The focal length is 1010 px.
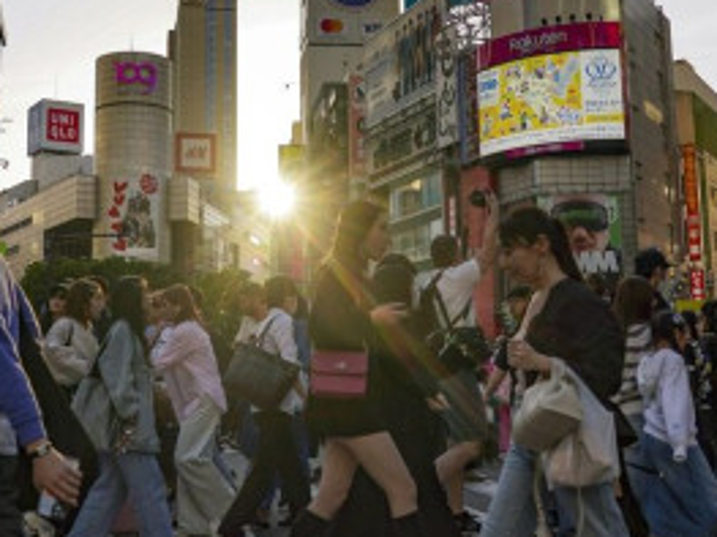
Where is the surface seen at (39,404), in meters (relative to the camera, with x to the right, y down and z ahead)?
(-0.91, 0.39, 2.85)

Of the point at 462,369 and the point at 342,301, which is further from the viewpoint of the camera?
the point at 462,369

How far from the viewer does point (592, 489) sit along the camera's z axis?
3.59 m

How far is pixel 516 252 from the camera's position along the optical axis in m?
3.76

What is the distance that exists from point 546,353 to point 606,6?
54.9m

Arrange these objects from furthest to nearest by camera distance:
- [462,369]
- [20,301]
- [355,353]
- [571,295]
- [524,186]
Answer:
[524,186]
[462,369]
[355,353]
[571,295]
[20,301]

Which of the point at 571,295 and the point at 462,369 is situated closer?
the point at 571,295

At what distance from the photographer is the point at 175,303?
721cm

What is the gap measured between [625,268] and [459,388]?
4947 cm

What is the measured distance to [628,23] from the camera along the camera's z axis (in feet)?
187

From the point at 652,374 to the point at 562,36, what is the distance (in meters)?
47.3

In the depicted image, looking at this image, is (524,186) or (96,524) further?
(524,186)

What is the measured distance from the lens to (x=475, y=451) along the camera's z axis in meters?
5.83

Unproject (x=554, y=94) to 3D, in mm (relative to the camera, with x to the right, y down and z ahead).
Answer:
(9960, -8954, 52450)

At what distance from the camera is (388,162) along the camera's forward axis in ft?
220

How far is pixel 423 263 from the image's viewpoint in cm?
5952

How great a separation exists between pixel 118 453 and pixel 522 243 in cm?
338

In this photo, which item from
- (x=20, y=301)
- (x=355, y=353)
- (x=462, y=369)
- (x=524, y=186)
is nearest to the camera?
(x=20, y=301)

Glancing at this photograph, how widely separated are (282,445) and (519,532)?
10.2 ft

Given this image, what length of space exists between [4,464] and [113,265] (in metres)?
67.9

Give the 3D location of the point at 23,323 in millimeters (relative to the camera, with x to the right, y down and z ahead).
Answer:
(-982, 160, 2914)

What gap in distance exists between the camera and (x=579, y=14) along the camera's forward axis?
2165 inches

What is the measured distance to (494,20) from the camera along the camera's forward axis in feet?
188
